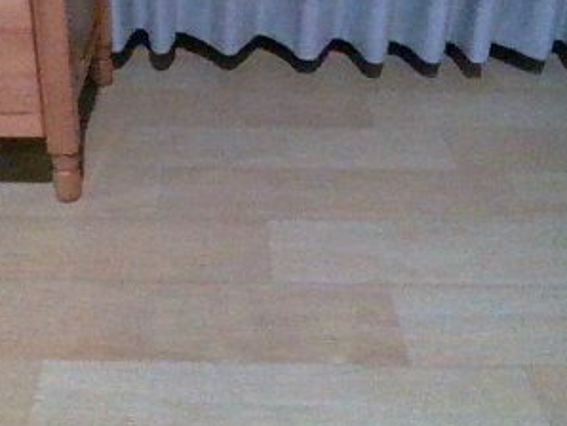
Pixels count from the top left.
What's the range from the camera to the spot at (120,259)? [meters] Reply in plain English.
The spot at (120,259) lies at roughly 0.949 m from the camera.
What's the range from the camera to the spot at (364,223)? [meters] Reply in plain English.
The spot at (364,223) lies at roughly 1.050 m from the camera.
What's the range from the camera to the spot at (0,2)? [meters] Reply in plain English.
The spot at (0,2) lies at roughly 0.840 m from the camera.
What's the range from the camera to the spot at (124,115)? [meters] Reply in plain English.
The spot at (124,115) lies at roughly 1.237 m from the camera.
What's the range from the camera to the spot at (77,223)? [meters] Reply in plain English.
The spot at (77,223) lies at roughly 1.002 m from the camera.
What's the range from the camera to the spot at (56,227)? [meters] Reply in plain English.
The spot at (56,227) lies at roughly 0.991 m from the camera.
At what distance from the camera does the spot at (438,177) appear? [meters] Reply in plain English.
The estimated depth of the spot at (438,177) from the camera is 1.150 m.
